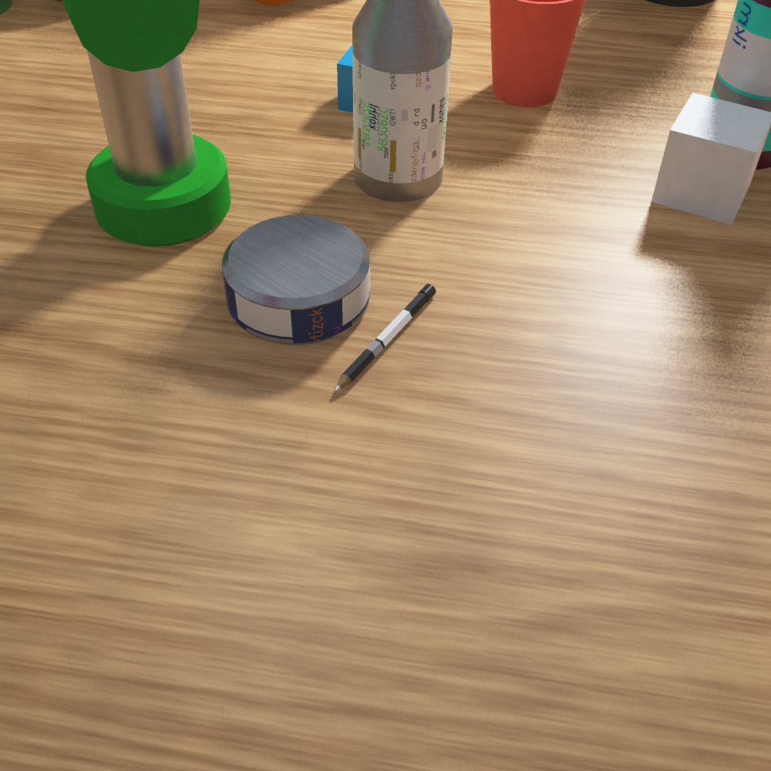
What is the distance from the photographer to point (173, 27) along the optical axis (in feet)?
1.640

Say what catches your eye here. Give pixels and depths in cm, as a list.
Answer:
- pencil [385,336]: 52.2 cm
- can [297,279]: 51.3 cm

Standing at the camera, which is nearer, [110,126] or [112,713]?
[112,713]

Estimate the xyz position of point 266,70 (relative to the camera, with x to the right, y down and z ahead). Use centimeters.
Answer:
(-9.7, -25.7, 75.2)

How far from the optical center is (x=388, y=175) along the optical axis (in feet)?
2.008

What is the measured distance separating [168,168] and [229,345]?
0.127m

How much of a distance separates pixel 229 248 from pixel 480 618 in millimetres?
258

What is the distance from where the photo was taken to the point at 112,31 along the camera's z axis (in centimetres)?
48.8

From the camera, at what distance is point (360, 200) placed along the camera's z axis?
2.058 ft

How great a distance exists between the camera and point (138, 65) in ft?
1.661

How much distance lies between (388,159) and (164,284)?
0.167 m

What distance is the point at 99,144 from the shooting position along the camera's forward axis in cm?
67.1

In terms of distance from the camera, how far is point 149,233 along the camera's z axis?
1.892 feet

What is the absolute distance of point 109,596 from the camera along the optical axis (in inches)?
16.21

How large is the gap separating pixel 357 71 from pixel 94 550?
33.3cm

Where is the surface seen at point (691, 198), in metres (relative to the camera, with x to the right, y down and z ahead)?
(0.204, -0.125, 0.615)

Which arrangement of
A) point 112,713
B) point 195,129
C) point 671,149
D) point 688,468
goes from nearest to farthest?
1. point 112,713
2. point 688,468
3. point 671,149
4. point 195,129

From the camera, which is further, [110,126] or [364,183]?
[364,183]
